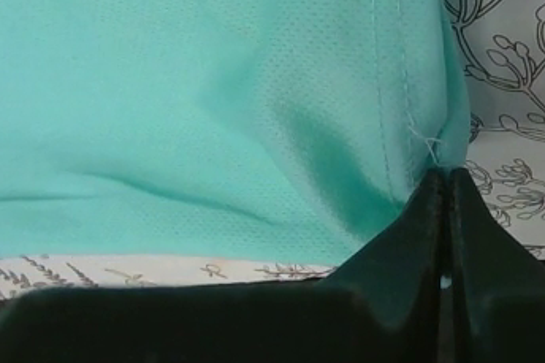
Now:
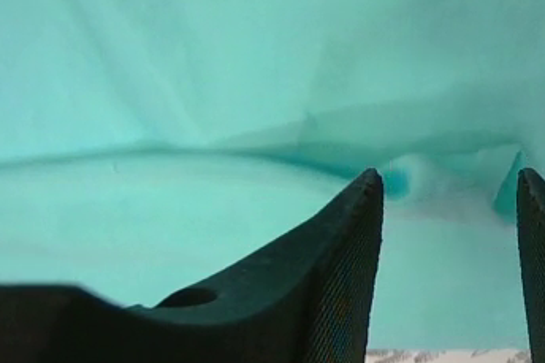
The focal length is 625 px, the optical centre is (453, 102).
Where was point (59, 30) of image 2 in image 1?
out of view
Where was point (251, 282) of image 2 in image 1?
on the gripper
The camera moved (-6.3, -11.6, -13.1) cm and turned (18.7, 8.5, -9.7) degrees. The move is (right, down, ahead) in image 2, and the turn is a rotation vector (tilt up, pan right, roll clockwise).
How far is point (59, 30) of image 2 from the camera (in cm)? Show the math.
Same point in image 1: out of view, so can't triangulate
Depth by eye ≈ 23.4 cm
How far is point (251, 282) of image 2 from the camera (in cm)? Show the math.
Same point in image 1: it moves with the camera, so can't triangulate
Depth by eye ≈ 8.1 cm
